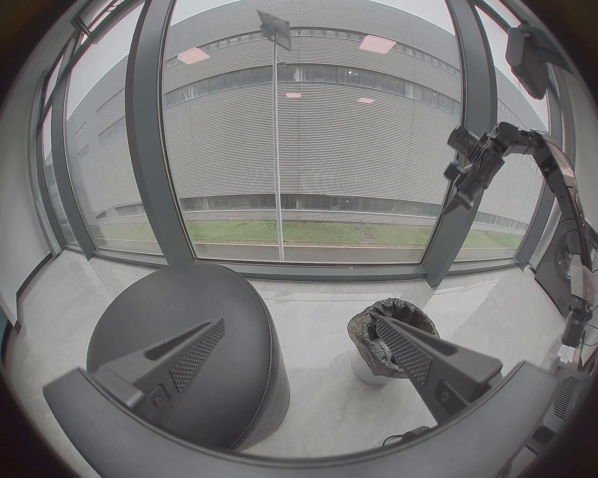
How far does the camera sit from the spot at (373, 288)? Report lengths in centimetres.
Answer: 77.7cm
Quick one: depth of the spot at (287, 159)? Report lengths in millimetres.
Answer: 616mm
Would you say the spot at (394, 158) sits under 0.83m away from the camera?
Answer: yep
